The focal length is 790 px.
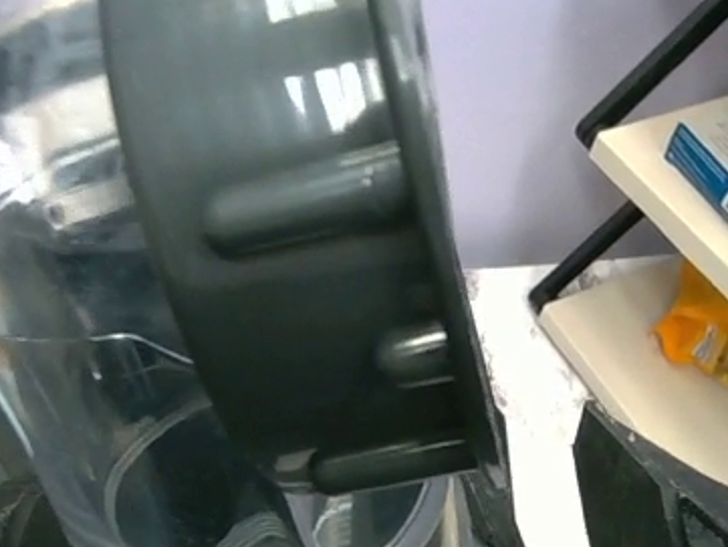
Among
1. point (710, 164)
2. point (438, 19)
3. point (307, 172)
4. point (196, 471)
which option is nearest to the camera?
point (307, 172)

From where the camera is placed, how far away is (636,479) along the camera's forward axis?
4.39 inches

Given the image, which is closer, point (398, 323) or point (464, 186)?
point (398, 323)

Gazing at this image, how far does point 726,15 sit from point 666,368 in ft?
0.997

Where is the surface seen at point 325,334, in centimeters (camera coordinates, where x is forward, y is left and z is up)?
(6.4, 0.3, -0.5)

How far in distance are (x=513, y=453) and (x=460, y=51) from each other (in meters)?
0.344

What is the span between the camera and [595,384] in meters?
0.711

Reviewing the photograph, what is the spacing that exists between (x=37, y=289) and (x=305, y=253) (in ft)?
0.085

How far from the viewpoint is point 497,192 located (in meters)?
0.789

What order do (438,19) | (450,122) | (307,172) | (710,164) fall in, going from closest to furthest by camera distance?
1. (307,172)
2. (710,164)
3. (438,19)
4. (450,122)

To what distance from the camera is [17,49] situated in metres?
0.068

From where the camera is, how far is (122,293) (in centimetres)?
7.0

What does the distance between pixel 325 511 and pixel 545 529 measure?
1.974ft

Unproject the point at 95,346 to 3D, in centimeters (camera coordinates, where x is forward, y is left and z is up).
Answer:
(7.3, 2.4, -0.7)

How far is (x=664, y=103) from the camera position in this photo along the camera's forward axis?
0.684m

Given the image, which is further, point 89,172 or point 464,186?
point 464,186

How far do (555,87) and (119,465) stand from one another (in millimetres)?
672

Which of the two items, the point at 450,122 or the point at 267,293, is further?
the point at 450,122

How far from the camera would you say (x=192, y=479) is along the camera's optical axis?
8.2 centimetres

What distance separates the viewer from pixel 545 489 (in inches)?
25.95

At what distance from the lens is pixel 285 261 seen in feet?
0.201

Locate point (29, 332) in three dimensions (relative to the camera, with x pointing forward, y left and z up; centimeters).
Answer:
(7.2, 3.0, -0.5)
